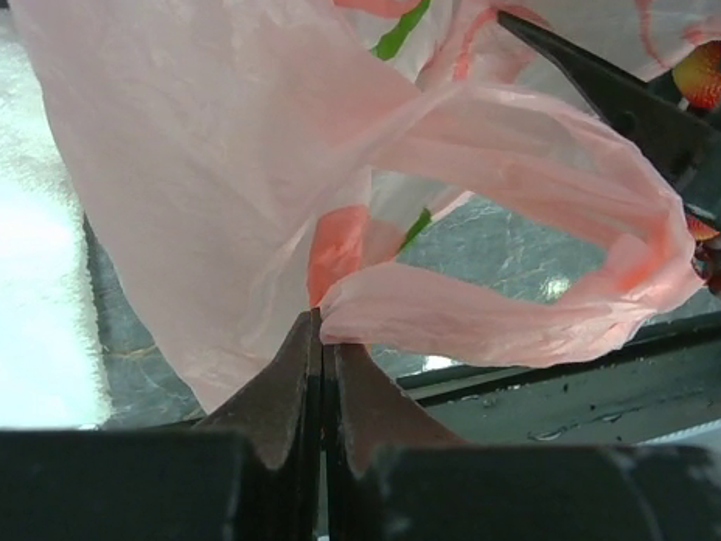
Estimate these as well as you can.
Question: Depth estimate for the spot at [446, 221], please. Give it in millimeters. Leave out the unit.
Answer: 379

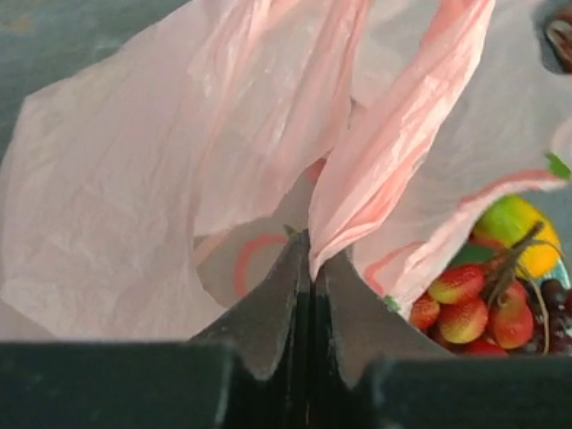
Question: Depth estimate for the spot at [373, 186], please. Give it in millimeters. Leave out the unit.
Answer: 118

